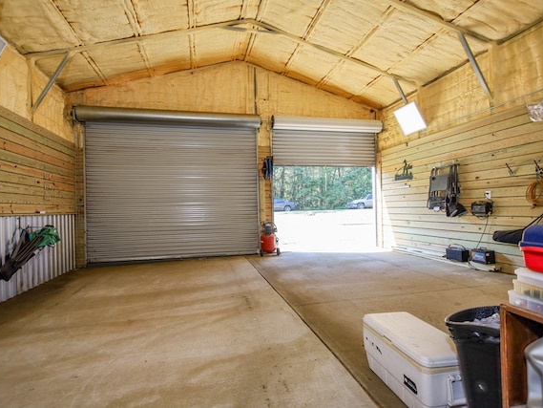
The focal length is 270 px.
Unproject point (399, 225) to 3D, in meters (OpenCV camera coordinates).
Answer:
(3.22, 0.56, 7.08)

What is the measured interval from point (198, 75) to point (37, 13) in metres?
3.41

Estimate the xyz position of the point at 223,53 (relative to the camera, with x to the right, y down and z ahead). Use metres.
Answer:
(-1.10, -3.44, 6.22)

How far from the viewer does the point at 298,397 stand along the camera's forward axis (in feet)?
5.56

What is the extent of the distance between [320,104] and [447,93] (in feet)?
9.30

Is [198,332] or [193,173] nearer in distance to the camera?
[198,332]

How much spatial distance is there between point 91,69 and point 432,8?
5.98m

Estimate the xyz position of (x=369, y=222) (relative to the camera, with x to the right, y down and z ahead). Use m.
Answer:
(4.68, 0.87, 13.33)

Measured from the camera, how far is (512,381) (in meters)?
1.18

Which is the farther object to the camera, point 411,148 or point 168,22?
point 411,148

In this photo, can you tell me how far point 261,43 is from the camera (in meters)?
6.00

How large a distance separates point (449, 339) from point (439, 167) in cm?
503

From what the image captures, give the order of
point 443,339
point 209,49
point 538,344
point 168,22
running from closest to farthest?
1. point 538,344
2. point 443,339
3. point 168,22
4. point 209,49

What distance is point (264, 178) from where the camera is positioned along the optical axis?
6.87 meters

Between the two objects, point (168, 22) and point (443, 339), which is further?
point (168, 22)

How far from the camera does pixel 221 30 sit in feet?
17.3

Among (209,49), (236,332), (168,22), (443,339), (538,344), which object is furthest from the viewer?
(209,49)

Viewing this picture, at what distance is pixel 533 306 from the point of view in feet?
3.78

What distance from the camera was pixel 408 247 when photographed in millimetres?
6753

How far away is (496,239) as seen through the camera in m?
4.71

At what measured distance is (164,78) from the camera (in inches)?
250

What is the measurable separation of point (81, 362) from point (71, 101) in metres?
5.77

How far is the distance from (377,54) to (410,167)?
265cm
